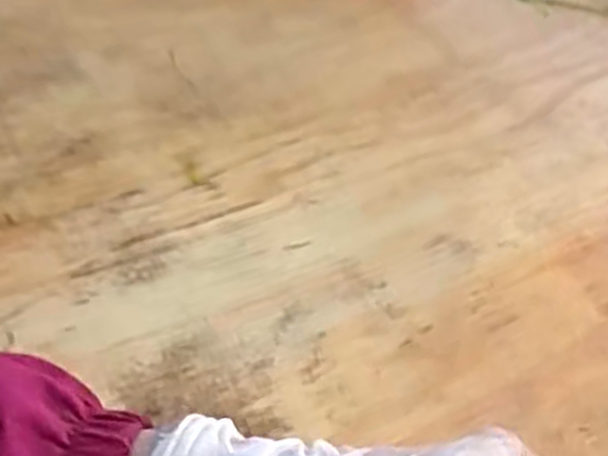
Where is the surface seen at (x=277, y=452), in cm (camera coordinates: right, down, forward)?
(-0.8, 7.1, 27.1)

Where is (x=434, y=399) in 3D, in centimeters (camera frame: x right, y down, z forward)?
(5.9, 7.7, 38.1)

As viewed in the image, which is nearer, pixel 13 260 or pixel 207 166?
pixel 13 260

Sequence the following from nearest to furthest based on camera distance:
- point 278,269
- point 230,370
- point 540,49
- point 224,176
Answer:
point 230,370, point 278,269, point 224,176, point 540,49

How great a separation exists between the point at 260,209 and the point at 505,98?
0.193 meters

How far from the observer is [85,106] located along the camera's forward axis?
0.530 metres

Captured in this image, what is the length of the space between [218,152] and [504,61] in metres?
0.217

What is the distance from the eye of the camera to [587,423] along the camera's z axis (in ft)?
1.218

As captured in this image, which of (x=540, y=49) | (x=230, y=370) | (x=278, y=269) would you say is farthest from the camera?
(x=540, y=49)

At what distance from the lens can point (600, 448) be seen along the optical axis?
1.193 ft

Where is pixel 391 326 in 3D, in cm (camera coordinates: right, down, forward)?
(4.3, 4.8, 41.3)

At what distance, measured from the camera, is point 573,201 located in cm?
47.6

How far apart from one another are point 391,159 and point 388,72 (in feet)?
0.296

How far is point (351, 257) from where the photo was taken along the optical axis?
446 mm

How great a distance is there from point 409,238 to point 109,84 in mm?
226

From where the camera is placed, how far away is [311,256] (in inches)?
17.56

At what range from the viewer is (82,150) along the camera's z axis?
504mm

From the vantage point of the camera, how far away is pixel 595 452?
362 millimetres

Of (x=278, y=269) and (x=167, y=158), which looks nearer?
(x=278, y=269)

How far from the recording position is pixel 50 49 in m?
0.580

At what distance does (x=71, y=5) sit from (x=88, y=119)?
140 mm

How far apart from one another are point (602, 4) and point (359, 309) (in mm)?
363
